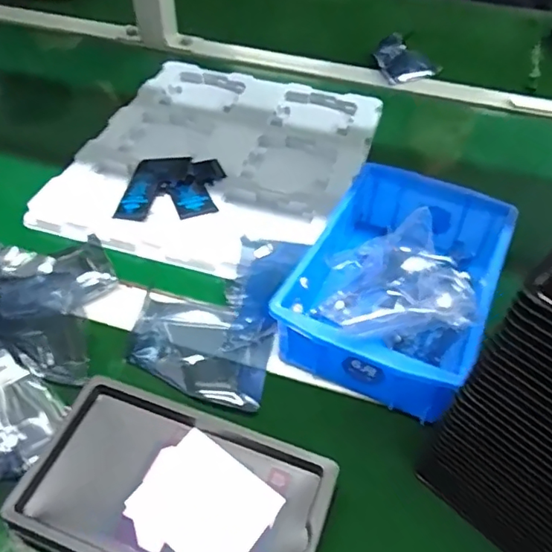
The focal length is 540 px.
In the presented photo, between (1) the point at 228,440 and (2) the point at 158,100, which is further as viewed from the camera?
(2) the point at 158,100

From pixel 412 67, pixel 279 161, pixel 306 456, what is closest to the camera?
pixel 306 456

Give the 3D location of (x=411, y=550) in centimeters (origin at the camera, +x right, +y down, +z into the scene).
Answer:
(8.0, 16.3, 31.8)

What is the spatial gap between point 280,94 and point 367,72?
0.444 feet

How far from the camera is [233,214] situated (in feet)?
1.72

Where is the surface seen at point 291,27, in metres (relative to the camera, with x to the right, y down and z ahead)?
(0.025, -0.399, 0.865)

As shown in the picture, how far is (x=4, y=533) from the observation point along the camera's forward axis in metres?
0.31

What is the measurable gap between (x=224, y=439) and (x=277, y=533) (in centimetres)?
6.2

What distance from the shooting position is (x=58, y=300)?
16.89 inches

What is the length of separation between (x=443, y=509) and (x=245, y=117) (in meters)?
0.46

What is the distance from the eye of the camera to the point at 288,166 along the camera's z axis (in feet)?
1.85

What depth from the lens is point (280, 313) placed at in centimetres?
35.4

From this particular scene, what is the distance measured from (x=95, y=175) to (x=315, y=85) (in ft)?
1.01

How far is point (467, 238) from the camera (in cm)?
47.8

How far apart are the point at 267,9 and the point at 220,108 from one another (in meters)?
0.35

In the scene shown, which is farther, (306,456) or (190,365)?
(190,365)

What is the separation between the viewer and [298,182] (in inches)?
21.44

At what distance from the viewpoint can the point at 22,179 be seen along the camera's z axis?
2.125 feet

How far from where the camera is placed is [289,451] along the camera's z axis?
1.012ft

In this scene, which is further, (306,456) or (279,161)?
(279,161)

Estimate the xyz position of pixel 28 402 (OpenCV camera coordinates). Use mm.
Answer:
(-170, 87, 370)

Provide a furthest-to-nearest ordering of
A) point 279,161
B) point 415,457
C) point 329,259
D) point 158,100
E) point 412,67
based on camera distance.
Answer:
point 412,67, point 158,100, point 279,161, point 329,259, point 415,457

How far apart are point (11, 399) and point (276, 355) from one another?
0.607 ft
